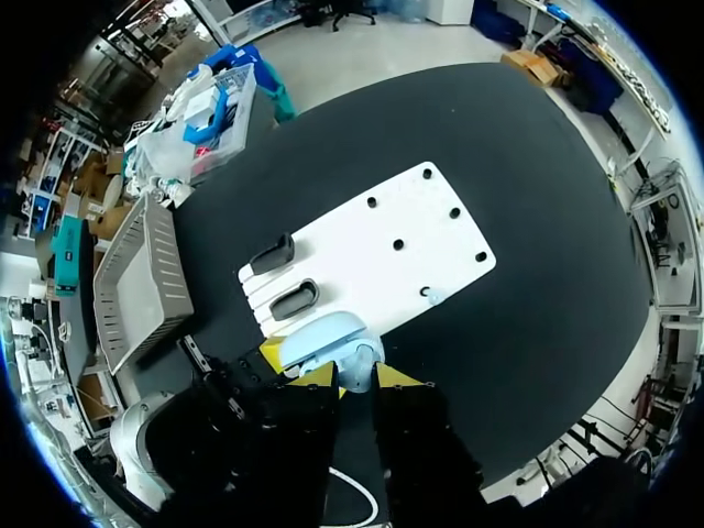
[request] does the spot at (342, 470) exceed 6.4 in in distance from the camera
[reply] Yes
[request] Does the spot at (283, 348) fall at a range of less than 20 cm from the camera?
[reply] Yes
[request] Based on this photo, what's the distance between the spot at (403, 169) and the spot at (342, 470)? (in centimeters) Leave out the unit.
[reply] 43.7
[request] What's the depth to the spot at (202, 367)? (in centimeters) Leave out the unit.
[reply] 13.3
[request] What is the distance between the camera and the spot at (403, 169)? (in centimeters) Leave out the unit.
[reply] 27.7
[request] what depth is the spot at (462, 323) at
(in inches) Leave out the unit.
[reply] 10.0
